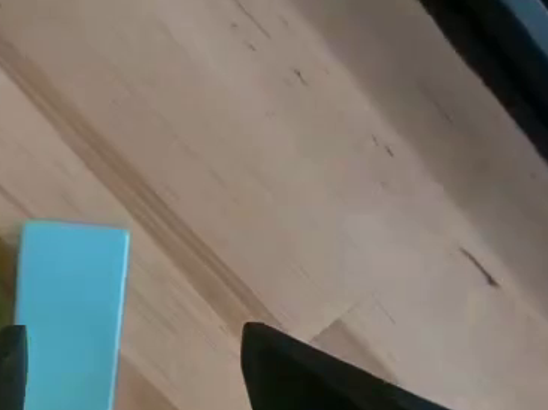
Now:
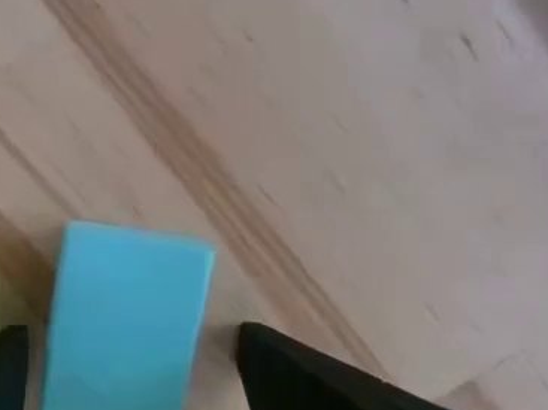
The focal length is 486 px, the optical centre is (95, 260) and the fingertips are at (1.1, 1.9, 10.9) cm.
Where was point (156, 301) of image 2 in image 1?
[90, 274]
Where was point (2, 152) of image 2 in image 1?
out of view
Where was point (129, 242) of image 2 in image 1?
[67, 231]
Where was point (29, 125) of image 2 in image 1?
out of view
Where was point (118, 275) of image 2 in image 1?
[62, 255]
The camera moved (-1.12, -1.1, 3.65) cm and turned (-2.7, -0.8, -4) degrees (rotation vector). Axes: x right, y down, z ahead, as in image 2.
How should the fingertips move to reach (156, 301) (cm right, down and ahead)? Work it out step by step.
Match in image 1: (90, 274)
Lens distortion: small
Without the rotation = (90, 274) rotated by (2.7, 0.8, 4) degrees = (97, 251)
Shift in x = 97 - 156 = -59 px
Pixels from centre = 97 - 95 = 2 px
Depth = (focal length * move right - pixels from centre * move ahead) / shift = (486 * (-1.12) - 2 * 3.65) / (-59) = (-544.32 - 7.3) / (-59) = -551.62 / (-59) = 9.3 cm
Right of the camera = (x - centre x) * depth / focal length = (156 - 95) * 9.3 / 486 = 1.2 cm
Down from the camera = (y - centre y) * depth / focal length = (301 - 260) * 9.3 / 486 = 0.8 cm
Offset = (right, down, depth) - fingertips = (1.2, 0.8, 9.3) - (1.1, 1.9, 10.9) = (0.1, -1.1, -1.6) cm
Between the fingers? maybe
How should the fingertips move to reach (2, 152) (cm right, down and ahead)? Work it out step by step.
Match in image 1: out of view, so can't triangulate
Depth ~ 10.6 cm
Right of the camera = (x - centre x) * depth / focal length = (2 - 95) * 10.6 / 486 = -2.0 cm
Down from the camera = (y - centre y) * depth / focal length = (152 - 260) * 10.6 / 486 = -2.4 cm
Offset = (right, down, depth) - fingertips = (-2.0, -2.4, 10.6) - (1.1, 1.9, 10.9) = (-3.1, -4.3, -0.3) cm
Between the fingers? no
